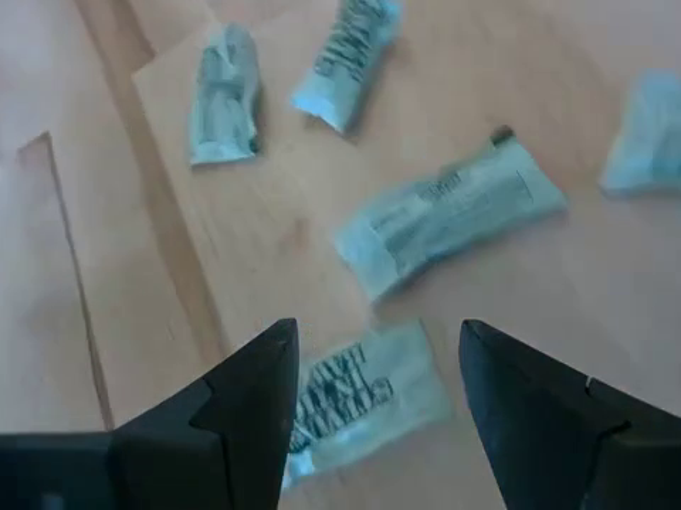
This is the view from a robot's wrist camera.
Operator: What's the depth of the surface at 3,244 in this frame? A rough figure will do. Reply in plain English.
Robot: 18 cm from the camera.
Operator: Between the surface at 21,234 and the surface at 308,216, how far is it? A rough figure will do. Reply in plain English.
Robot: I get 12 cm.
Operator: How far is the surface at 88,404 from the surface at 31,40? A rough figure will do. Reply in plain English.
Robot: That's roughly 19 cm.
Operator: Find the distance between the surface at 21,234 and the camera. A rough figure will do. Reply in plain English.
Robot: Depth: 18 cm.
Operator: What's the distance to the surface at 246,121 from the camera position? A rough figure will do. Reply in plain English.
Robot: 16 cm, roughly.
